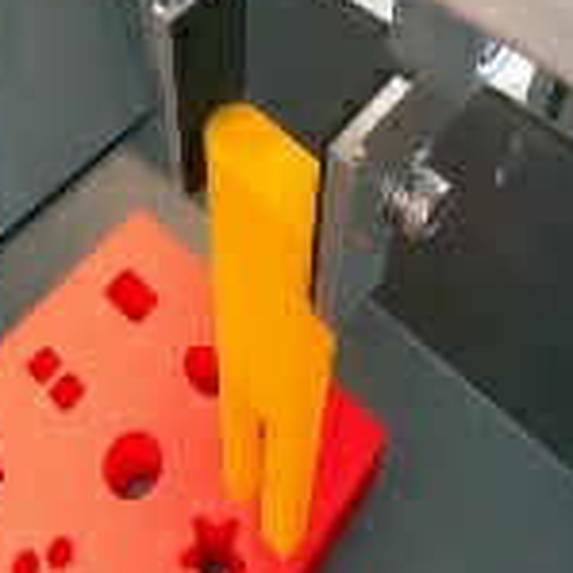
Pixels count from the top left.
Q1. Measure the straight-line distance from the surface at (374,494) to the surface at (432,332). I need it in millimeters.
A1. Around 109 millimeters.

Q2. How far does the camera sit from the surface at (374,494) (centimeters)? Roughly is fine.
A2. Around 41 centimeters.

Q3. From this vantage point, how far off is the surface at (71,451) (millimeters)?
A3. Around 358 millimeters.

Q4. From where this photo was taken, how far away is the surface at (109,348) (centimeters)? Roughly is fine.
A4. Around 40 centimeters.

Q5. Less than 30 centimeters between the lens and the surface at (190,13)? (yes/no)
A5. Yes.

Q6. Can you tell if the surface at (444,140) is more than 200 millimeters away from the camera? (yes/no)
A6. Yes.

